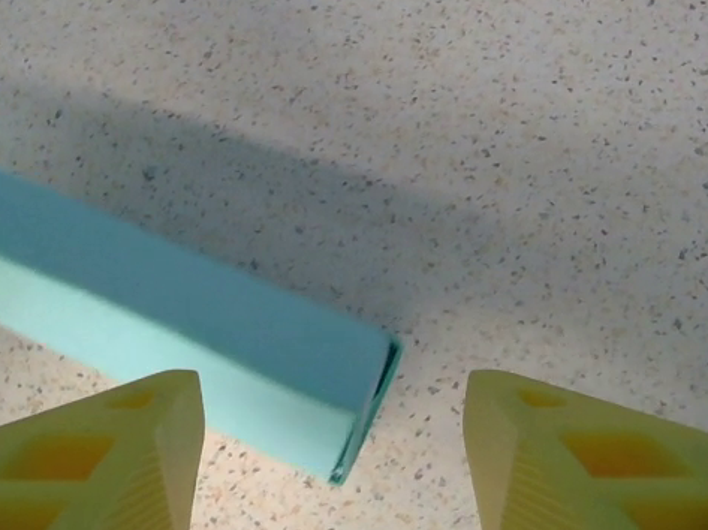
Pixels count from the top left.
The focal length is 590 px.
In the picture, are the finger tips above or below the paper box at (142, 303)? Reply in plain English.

In the picture, the finger tips are below the paper box at (142, 303).

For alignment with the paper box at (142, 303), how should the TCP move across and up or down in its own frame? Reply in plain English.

Move the gripper 5.1 centimetres left and 2.9 centimetres down.

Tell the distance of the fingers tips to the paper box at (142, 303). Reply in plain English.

The gap is 8.5 centimetres.

